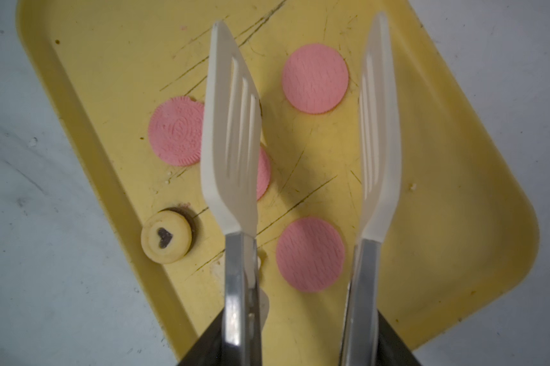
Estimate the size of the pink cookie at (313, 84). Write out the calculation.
Real size ≈ 4.3 cm
Edge pixels: (304, 111), (326, 46)
Size in pixels = √((326 - 304)² + (111 - 46)²) = 69 px
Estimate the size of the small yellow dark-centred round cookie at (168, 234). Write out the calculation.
Real size ≈ 3.1 cm
Edge pixels: (143, 250), (188, 223)
Size in pixels = √((188 - 143)² + (250 - 223)²) = 52 px
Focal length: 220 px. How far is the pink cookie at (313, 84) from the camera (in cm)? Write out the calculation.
Depth = focal length × real size / size in pixels = 220 × 4.3 / 69 = 13.7 cm
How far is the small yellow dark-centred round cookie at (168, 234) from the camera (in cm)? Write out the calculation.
Depth = focal length × real size / size in pixels = 220 × 3.1 / 52 = 13.1 cm
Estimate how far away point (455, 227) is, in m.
0.135
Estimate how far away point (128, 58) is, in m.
0.146
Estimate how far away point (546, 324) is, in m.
0.134
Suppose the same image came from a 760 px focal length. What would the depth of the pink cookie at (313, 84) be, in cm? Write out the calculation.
Depth = focal length × real size / size in pixels = 760 × 4.3 / 69 = 47.4 cm
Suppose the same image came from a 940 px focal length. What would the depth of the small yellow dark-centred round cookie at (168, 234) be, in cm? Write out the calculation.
Depth = focal length × real size / size in pixels = 940 × 3.1 / 52 = 56.0 cm
